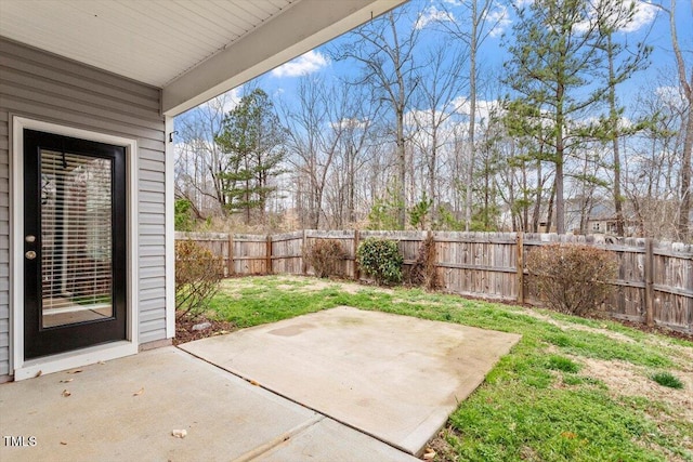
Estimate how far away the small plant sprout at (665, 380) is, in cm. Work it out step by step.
Edges: (651, 376), (683, 383)
Real size ≈ 26.0 cm
Size in pixels = √((683 − 651)² + (383 − 376)²) = 33 px
Focal length ≈ 340 px
Depth = focal length × real size / size in pixels = 340 × 26.0 / 33 = 267.9 cm
